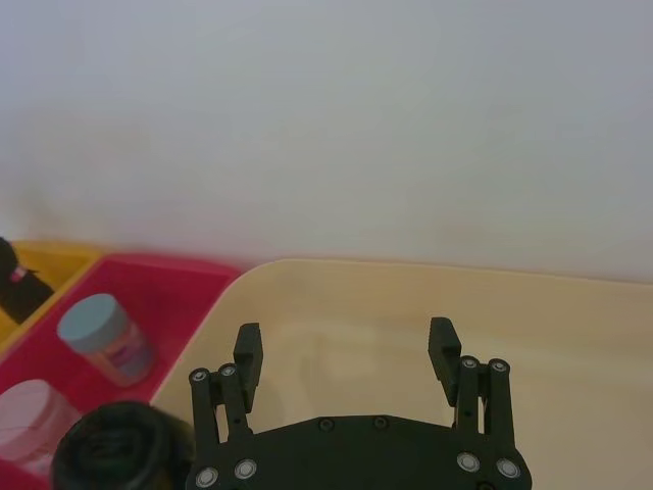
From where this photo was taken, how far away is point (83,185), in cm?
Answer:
40.4 centimeters
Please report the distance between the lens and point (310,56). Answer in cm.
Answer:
24.8 centimeters
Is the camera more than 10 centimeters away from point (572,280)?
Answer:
Yes
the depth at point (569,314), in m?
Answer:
0.288 meters
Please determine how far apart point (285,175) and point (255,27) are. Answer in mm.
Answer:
105 millimeters
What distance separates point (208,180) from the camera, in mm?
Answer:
344 millimeters
